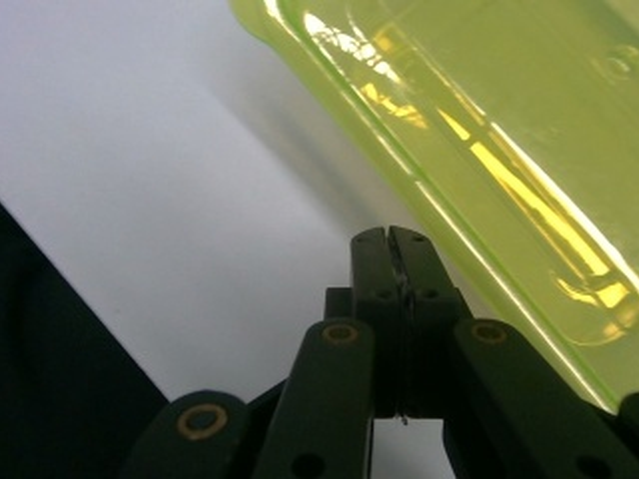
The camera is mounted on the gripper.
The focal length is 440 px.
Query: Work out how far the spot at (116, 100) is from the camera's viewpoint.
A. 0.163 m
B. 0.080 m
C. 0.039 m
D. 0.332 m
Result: A.
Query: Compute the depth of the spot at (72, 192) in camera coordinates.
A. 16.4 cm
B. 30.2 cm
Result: A.
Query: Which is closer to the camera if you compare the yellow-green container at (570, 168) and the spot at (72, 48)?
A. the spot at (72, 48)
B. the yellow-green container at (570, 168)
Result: B.
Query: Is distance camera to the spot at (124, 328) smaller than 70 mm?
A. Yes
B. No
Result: B.
